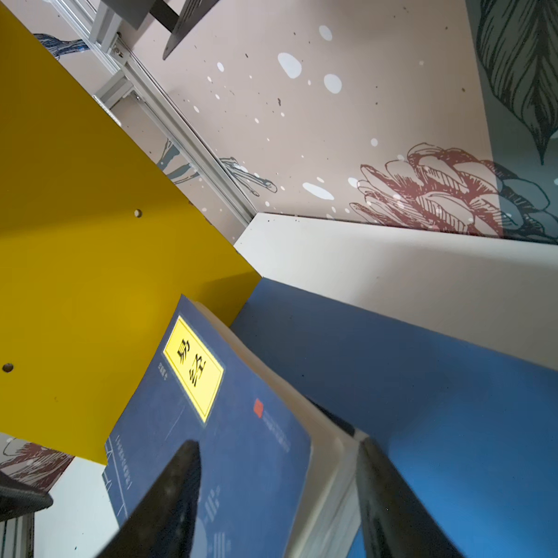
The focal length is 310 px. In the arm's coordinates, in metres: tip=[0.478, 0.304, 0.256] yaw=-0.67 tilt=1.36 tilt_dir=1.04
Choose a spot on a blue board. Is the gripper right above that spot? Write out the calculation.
Blue board: at (548, 466)
Going straight down, the gripper lands at: (339, 494)
Offset right in the picture: about 0.071 m
Offset up in the picture: about 0.009 m
Picture right, in the arm's axes = (cos(yaw), sin(yaw)) = (cos(-0.67), sin(-0.67)) = (0.784, -0.621)
Picture up, in the arm's axes = (-sin(yaw), cos(yaw)) = (0.621, 0.784)
Move = offset right * picture right + offset up * picture up = 0.071 * (0.784, -0.621) + 0.009 * (0.621, 0.784) = (0.061, -0.037) m
Goal = tip + move = (0.478, 0.304) + (0.061, -0.037) = (0.539, 0.267) m
Length of the move = sqrt(0.061^2 + (-0.037)^2) = 0.071 m
Lined up (within 0.02 m)? 0.071 >= 0.02, so no
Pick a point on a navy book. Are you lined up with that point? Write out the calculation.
Navy book: at (201, 398)
Going straight down, the gripper lands at: (339, 494)
Offset right in the picture: about -0.084 m
Offset up in the picture: about 0.061 m
Picture right, in the arm's axes = (cos(yaw), sin(yaw)) = (cos(-0.67), sin(-0.67)) = (0.784, -0.621)
Picture up, in the arm's axes = (-sin(yaw), cos(yaw)) = (0.621, 0.784)
Move = offset right * picture right + offset up * picture up = -0.084 * (0.784, -0.621) + 0.061 * (0.621, 0.784) = (-0.028, 0.100) m
Goal = tip + move = (0.478, 0.304) + (-0.028, 0.100) = (0.450, 0.404) m
Length of the move = sqrt((-0.028)^2 + 0.100^2) = 0.104 m
Lined up (within 0.02 m)? 0.104 >= 0.02, so no
